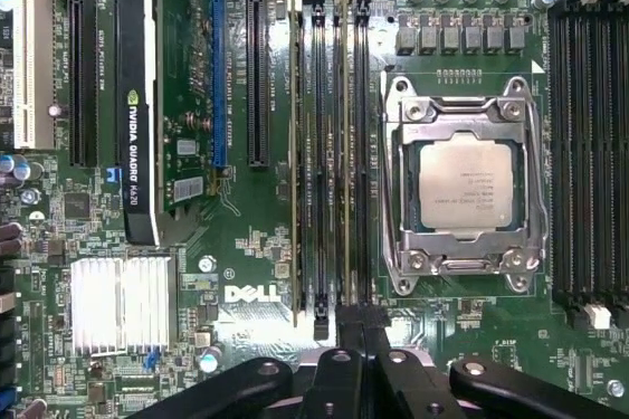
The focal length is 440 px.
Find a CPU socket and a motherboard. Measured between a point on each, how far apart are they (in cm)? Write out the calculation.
CPU socket: at (461, 179), depth ≈ 20.4 cm
Motherboard: at (273, 106), depth ≈ 20.9 cm
Offset across the image ≈ 9.4 cm
Depth offset = 20.9 - 20.4 = 0.5 cm
Total distance = √(offset across the image² + depth offset²) = √(9.4² + 0.5²) = 9.4 cm
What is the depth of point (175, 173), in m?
0.150
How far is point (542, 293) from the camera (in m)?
0.211
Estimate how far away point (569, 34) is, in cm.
20.9
